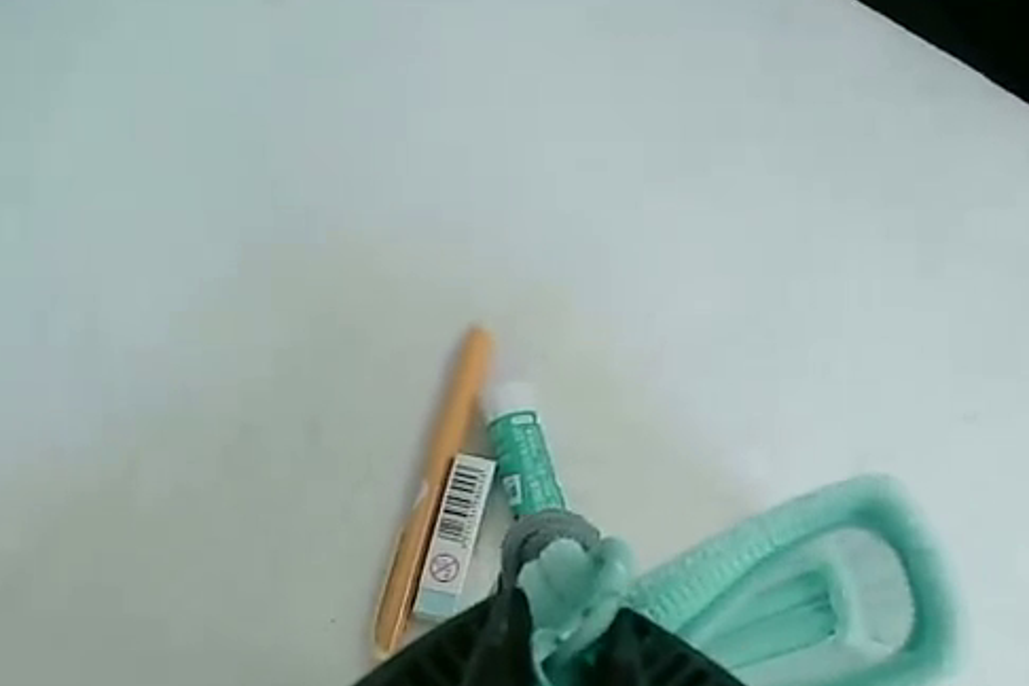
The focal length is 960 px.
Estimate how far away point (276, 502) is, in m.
0.351
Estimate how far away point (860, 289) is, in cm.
38.1
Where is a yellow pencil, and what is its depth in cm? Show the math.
Location: (475, 358)
Edges: (379, 648), (483, 328)
Size in pixels = √((483 − 379)² + (648 − 328)²) = 336 px
Physical size ≈ 12.6 cm
Distance from the camera = focal length × physical size ÷ size in pixels = 960 × 12.6 ÷ 336 = 36.0 cm
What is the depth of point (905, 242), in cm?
38.6
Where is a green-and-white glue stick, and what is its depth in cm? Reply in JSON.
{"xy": [526, 471], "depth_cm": 34.3}
